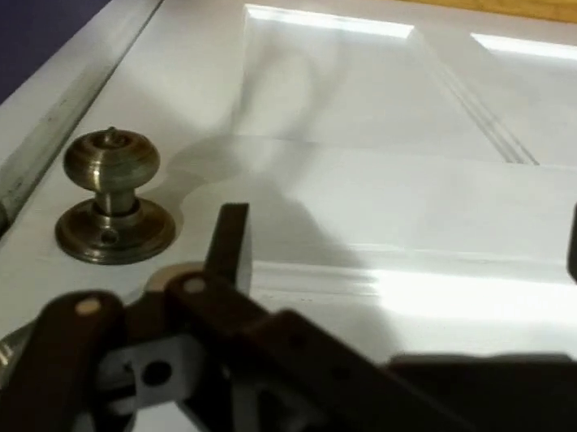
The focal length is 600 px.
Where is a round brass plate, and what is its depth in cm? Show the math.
Position in the image: (101, 238)
Edges: (56, 233), (174, 230)
Span in pixels = sqrt((174 - 56)^2 + (233 - 230)^2) = 118 px
Real span: about 6.7 cm
Distance = focal length * real span / span in pixels = 600 * 6.7 / 118 = 34.1 cm
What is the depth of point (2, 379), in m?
0.245
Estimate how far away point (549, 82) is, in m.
0.853
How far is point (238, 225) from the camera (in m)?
0.141
